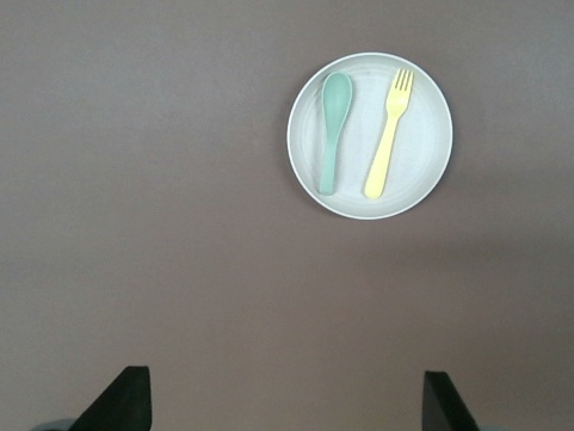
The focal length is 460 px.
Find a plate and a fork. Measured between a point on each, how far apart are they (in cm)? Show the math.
Plate: pixel (362, 156), depth ≈ 58.5 cm
Fork: pixel (384, 136), depth ≈ 57.4 cm
Gap in the image plane ≈ 3.6 cm
Depth gap = 58.5 - 57.4 = 1.1 cm
Total distance = √(gap in the image plane² + depth gap²) = √(3.6² + 1.1²) = 3.8 cm
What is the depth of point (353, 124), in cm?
57.8
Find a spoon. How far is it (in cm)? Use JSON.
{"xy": [332, 134], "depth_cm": 57.1}
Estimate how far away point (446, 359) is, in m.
0.637
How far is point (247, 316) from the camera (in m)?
0.630
